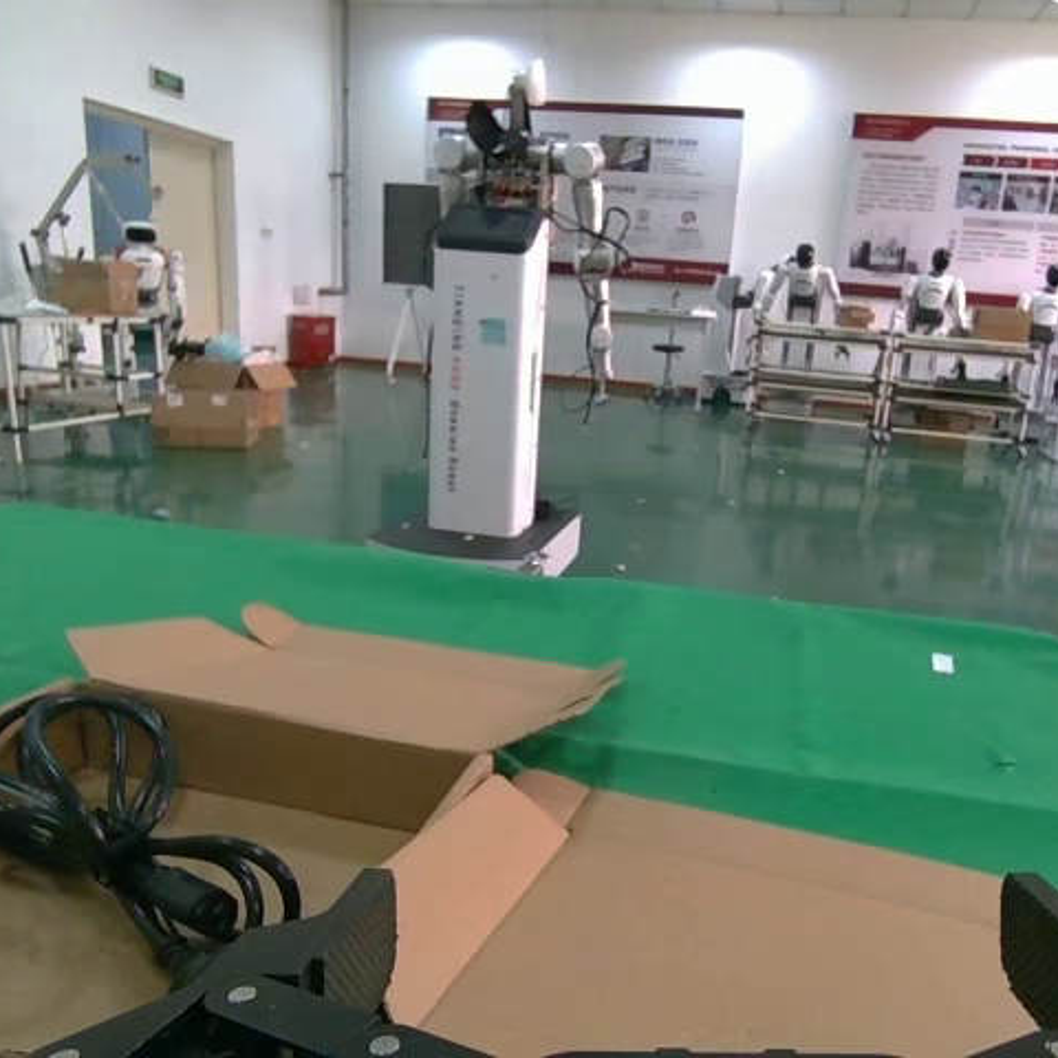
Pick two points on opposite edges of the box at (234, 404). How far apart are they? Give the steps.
Real size ≈ 76.0 cm
Endpoints: (155, 402), (283, 406)
Size in pixels = √((283 - 155)² + (406 - 402)²) = 128 px
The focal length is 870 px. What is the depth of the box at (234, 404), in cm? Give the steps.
Distance = focal length × real size / size in pixels = 870 × 76.0 / 128 = 516.6 cm
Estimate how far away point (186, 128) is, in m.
5.703
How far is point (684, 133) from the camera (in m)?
6.504
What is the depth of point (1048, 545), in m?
3.892
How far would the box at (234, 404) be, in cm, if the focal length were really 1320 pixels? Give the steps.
Distance = focal length × real size / size in pixels = 1320 × 76.0 / 128 = 783.8 cm
